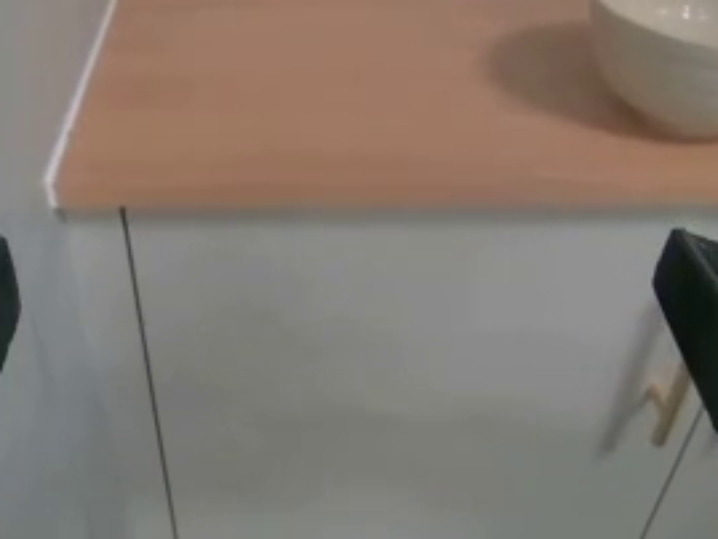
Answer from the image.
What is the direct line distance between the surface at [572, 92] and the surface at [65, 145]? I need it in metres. Best guess: 0.319 m.
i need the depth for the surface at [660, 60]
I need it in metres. Somewhere near 0.484 m.
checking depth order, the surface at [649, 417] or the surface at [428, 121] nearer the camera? The surface at [428, 121] is closer.
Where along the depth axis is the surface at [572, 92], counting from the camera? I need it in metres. That's 0.572 m.
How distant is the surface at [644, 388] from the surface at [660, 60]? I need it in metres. 0.243 m
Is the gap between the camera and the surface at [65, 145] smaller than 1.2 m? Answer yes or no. yes
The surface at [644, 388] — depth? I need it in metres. That's 0.624 m.
